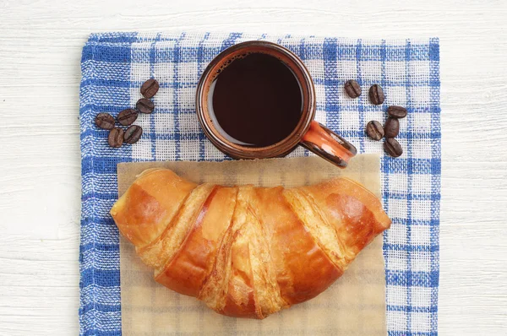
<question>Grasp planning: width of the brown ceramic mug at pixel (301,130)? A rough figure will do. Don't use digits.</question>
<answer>seven centimetres</answer>
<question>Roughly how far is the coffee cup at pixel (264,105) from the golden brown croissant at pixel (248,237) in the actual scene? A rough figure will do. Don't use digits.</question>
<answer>nine centimetres</answer>
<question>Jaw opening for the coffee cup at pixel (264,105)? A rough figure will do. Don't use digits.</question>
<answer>eight centimetres</answer>
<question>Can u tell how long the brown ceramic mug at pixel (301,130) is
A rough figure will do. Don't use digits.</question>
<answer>eleven centimetres</answer>
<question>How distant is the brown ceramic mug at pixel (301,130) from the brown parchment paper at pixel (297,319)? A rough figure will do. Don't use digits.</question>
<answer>fifteen centimetres</answer>
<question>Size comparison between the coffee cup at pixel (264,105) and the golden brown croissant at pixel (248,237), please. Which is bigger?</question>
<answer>the golden brown croissant</answer>
